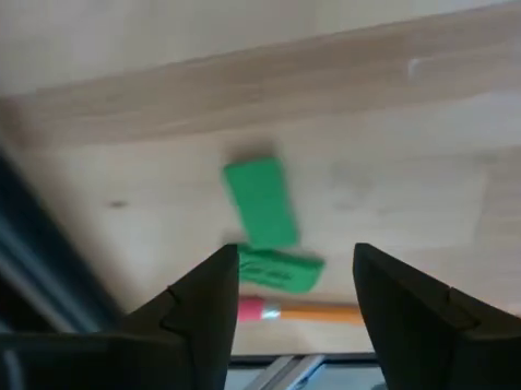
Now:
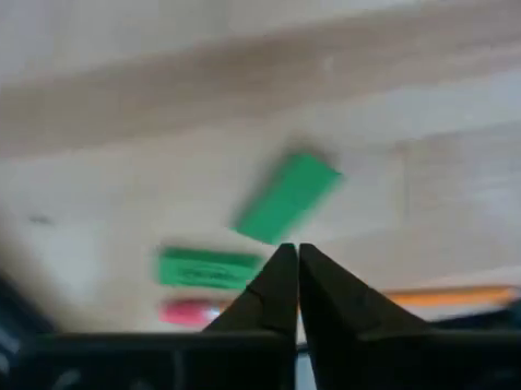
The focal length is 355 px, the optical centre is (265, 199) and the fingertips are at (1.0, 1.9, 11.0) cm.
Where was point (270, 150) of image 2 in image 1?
[347, 150]
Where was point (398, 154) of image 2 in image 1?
[481, 164]
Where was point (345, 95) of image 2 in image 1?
[431, 98]
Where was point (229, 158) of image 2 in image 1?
[304, 157]
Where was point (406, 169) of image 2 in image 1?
[490, 182]
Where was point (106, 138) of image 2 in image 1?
[187, 129]
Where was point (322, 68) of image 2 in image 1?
[408, 69]
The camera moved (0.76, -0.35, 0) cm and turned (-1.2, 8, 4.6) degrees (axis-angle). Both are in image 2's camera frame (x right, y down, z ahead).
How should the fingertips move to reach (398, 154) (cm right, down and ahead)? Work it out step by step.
Match in image 1: (481, 164)
Lens distortion: small, but the parallax is too slight for a reliable depth
Estimated depth: about 14.2 cm
Right of the camera = (x - centre x) * depth / focal length = (398 - 265) * 14.2 / 355 = 5.3 cm
Down from the camera = (y - centre y) * depth / focal length = (154 - 199) * 14.2 / 355 = -1.8 cm
From the fingertips = (right, down, depth) - fingertips = (5.3, -1.8, 14.2) - (1.0, 1.9, 11.0) = (4.3, -3.7, 3.2) cm
Would closing now pinch that exact spot? no
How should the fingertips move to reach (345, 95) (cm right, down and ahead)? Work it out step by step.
Match in image 1: (431, 98)
Lens distortion: small
Corrected for the turn = (431, 98) rotated by (1.2, -8, -4.6) degrees = (366, 85)
Disparity in x = 366 - 345 = 21 px
Pixels from centre = 366 - 265 = 101 px
Depth = (focal length * move right - pixels from centre * move ahead) / disparity = (355 * 0.76 - 101 * 0) / 21 = (269.8 - 0) / 21 = 269.8 / 21 = 12.8 cm
Right of the camera = (x - centre x) * depth / focal length = (345 - 265) * 12.8 / 355 = 2.9 cm
Down from the camera = (y - centre y) * depth / focal length = (95 - 199) * 12.8 / 355 = -3.7 cm
From the fingertips = (right, down, depth) - fingertips = (2.9, -3.7, 12.8) - (1.0, 1.9, 11.0) = (1.9, -5.6, 1.8) cm
Would closing now pinch that exact spot? no
